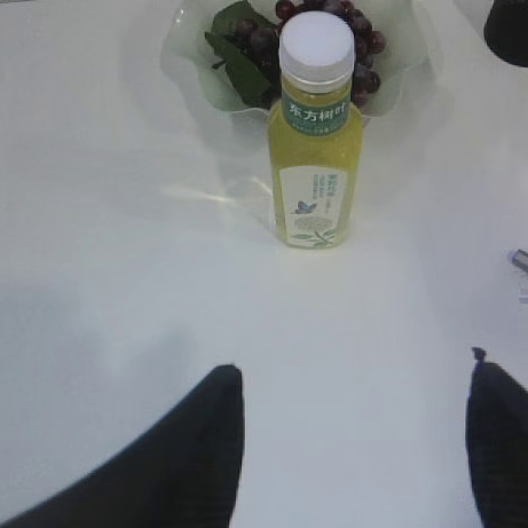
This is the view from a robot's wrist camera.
Vertically, in the tool's frame, how far is it from the tool tip's line to the bottle at (315,125)? -> 2.6 centimeters up
The bottle at (315,125) sideways from the fingers: how far? -> 2.1 centimeters left
Determine if the end effector, advanced 10 centimeters along its pointing direction, would still be short of the bottle at (315,125). Answer yes or no. -> yes
